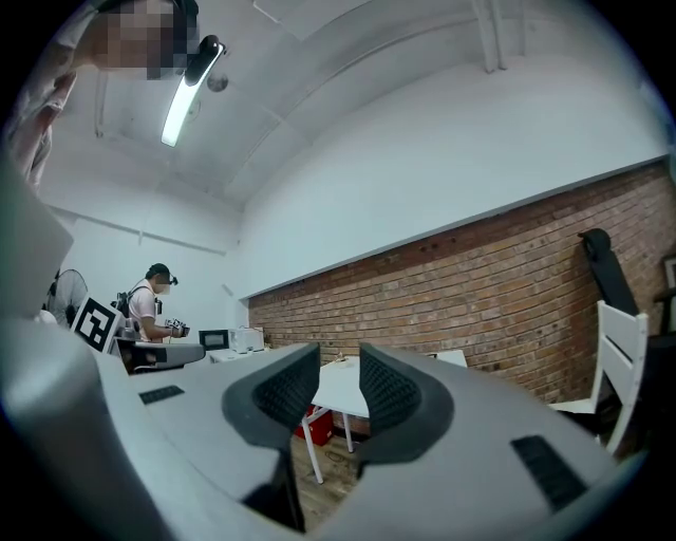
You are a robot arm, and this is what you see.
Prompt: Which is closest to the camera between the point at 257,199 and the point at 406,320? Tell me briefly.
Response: Closer: the point at 406,320

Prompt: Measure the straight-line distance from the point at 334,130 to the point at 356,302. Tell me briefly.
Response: Estimated: 185 centimetres.

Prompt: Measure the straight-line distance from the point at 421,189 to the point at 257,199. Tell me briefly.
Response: About 240 centimetres.

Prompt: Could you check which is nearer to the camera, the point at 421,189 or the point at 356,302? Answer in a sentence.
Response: The point at 421,189 is closer.

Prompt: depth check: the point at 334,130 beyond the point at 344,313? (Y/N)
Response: Y

